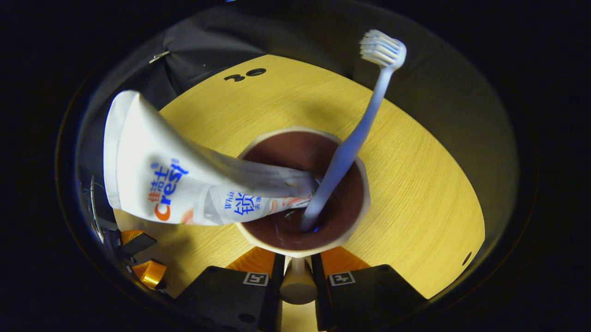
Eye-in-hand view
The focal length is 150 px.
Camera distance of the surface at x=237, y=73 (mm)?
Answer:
318 millimetres
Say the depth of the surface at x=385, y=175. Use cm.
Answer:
18.1 centimetres
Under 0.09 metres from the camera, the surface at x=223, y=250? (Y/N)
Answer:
N
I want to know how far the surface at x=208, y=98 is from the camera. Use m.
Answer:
0.271 metres
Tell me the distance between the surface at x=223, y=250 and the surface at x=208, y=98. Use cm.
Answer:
35.6 centimetres
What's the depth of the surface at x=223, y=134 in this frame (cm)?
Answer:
22.0 centimetres
